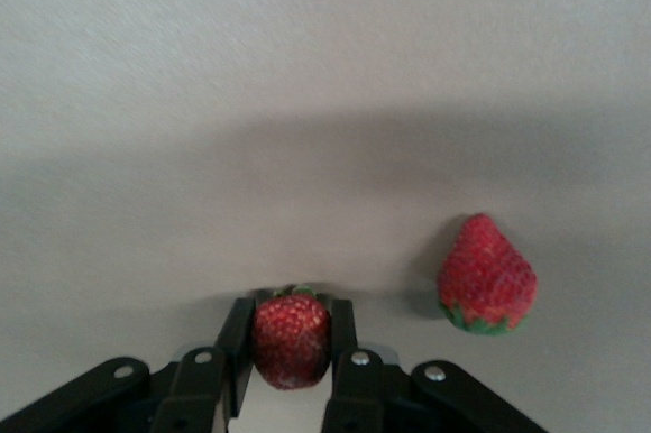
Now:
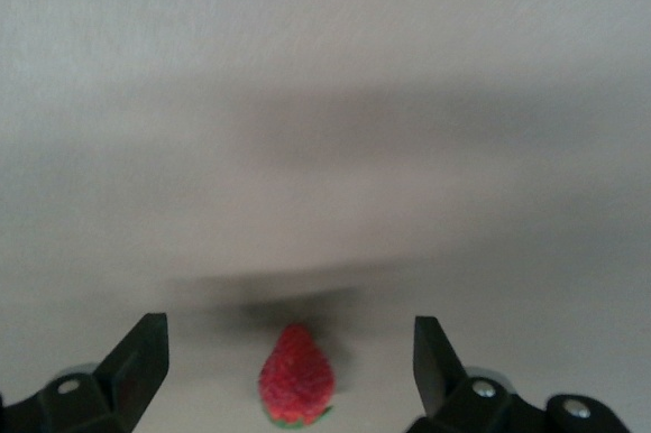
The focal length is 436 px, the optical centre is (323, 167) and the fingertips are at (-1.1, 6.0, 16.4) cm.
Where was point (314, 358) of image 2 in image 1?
[513, 250]
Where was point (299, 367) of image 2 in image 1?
[502, 255]
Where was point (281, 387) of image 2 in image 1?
[480, 279]
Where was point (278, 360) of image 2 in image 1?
[471, 250]
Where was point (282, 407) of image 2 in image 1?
[483, 302]
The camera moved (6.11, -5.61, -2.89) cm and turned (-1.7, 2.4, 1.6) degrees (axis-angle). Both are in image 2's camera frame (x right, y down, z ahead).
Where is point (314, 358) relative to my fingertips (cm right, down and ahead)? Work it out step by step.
Same point in image 1: (513, 250)
Lens distortion: small
Without the rotation = (513, 250) rotated by (1.7, -2.4, -1.6) degrees = (493, 230)
Shift in x = 493 - 314 = 179 px
Pixels from centre = 493 - 323 = 170 px
Depth = (focal length * move right - pixels from centre * move ahead) / shift = (436 * 6.11 - 170 * (-2.89)) / 179 = (2663.96 - (-491.3)) / 179 = 3155.26 / 179 = 17.6 cm
Right of the camera = (x - centre x) * depth / focal length = (314 - 323) * 17.6 / 436 = -0.4 cm
Down from the camera = (y - centre y) * depth / focal length = (358 - 167) * 17.6 / 436 = 7.7 cm
From the fingertips = (right, down, depth) - fingertips = (-0.4, 7.7, 17.6) - (-1.1, 6.0, 16.4) = (0.7, 1.7, 1.2) cm
If I closed now, would that point be between the fingertips? no
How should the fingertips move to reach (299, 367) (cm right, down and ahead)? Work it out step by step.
Same point in image 1: (502, 255)
Lens distortion: small
Without the rotation = (502, 255) rotated by (1.7, -2.4, -1.6) degrees = (482, 236)
Shift in x = 482 - 299 = 183 px
Pixels from centre = 482 - 323 = 159 px
Depth = (focal length * move right - pixels from centre * move ahead) / shift = (436 * 6.11 - 159 * (-2.89)) / 183 = (2663.96 - (-459.51)) / 183 = 3123.47 / 183 = 17.1 cm
Right of the camera = (x - centre x) * depth / focal length = (299 - 323) * 17.1 / 436 = -0.9 cm
Down from the camera = (y - centre y) * depth / focal length = (367 - 167) * 17.1 / 436 = 7.8 cm
From the fingertips = (right, down, depth) - fingertips = (-0.9, 7.8, 17.1) - (-1.1, 6.0, 16.4) = (0.2, 1.8, 0.7) cm
If I closed now, would that point be between the fingertips? no
